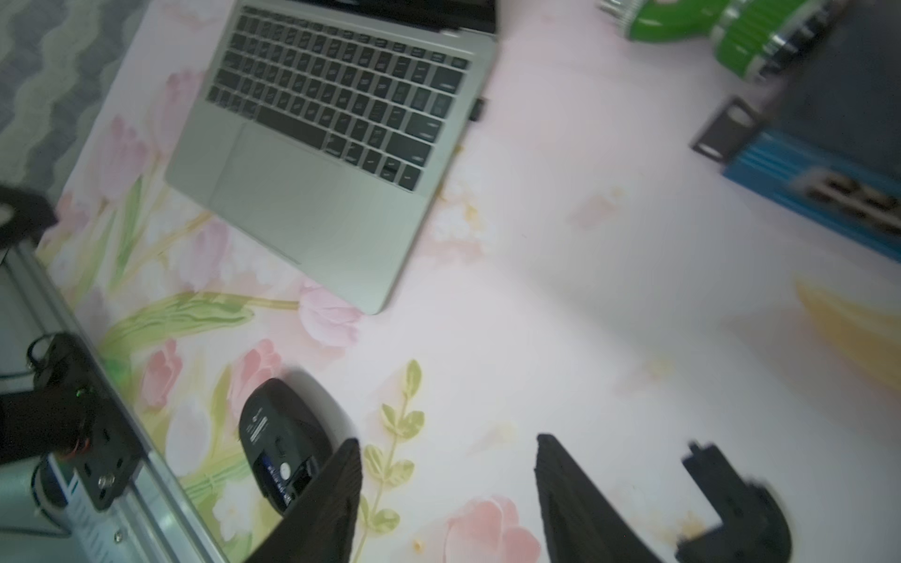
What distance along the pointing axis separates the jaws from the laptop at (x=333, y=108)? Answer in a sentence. Only counting the approach direction, the laptop at (x=333, y=108) is forward of the fingertip plane by 24.4 cm.
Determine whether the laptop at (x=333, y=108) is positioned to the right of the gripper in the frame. no
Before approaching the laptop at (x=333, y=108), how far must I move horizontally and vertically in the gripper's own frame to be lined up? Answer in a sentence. Aligning the claw with the laptop at (x=333, y=108) in the gripper frame takes 10.1 cm left and 8.6 cm up.
